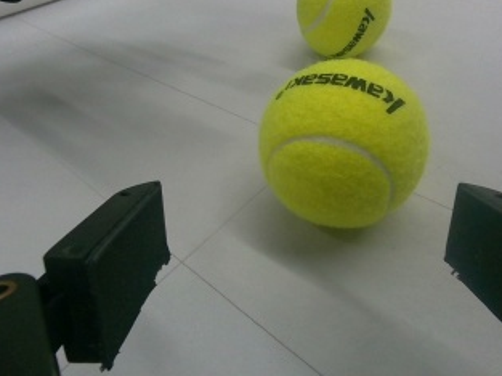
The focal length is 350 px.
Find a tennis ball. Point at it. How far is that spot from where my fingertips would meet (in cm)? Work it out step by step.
Where the fingertips would meet: at (301, 203), depth ≈ 11.2 cm
Tennis ball: at (345, 138), depth ≈ 11.2 cm
Ahead = object depth - fingertip depth = 11.2 - 11.2 = 0.0 cm
Right of the fingertips ≈ 1.4 cm
Down from the fingertips ≈ -2.1 cm
Straight-line distance = √(ahead² + right² + down²) = √(0.0² + 1.4² + (-2.1)²) = 2.5 cm
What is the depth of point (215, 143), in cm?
20.3
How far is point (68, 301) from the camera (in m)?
0.06
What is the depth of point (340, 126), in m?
0.11
